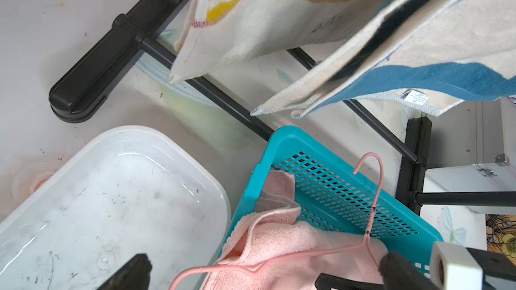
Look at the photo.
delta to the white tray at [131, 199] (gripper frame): Left 0.160 meters, down 0.110 meters, forward 0.160 meters
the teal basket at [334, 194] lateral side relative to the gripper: Right
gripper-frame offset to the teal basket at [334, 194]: Right 0.098 meters, down 0.163 meters, forward 0.228 meters
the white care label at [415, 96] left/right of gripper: Right
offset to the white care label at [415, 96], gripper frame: Right 0.216 meters, down 0.037 meters, forward 0.284 meters
